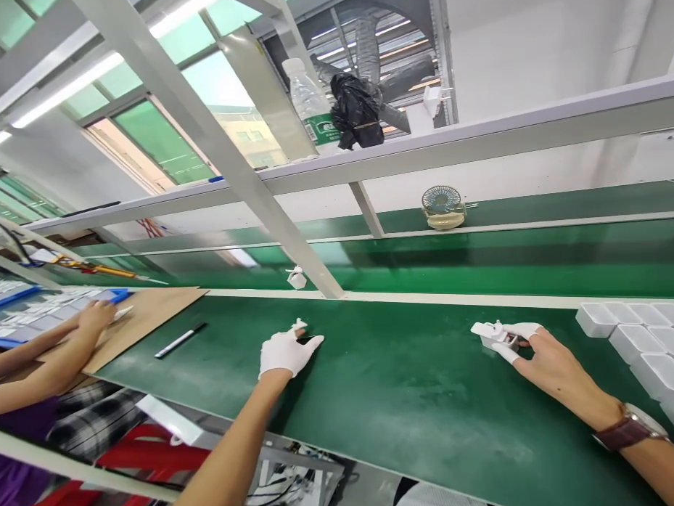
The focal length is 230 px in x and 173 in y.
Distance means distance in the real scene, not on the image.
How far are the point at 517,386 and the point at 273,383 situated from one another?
1.329ft

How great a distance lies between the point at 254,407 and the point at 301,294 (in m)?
0.42

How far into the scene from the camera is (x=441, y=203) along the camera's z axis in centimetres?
84.7

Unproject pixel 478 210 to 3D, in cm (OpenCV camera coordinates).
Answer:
(153.9, -62.4, 220.7)

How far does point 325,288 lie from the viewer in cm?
66.3

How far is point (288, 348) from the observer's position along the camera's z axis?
52.0 cm

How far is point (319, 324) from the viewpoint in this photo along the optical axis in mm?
632

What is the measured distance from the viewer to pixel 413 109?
35.1cm

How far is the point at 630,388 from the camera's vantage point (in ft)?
0.79

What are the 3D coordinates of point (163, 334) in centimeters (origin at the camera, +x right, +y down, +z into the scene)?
(-55.7, 35.9, 91.2)

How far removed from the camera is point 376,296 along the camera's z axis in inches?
24.41

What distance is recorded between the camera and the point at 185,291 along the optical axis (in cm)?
120.5

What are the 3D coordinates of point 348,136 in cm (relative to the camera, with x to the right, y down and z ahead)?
(2.4, -27.0, 40.4)

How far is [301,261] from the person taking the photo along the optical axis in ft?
1.97
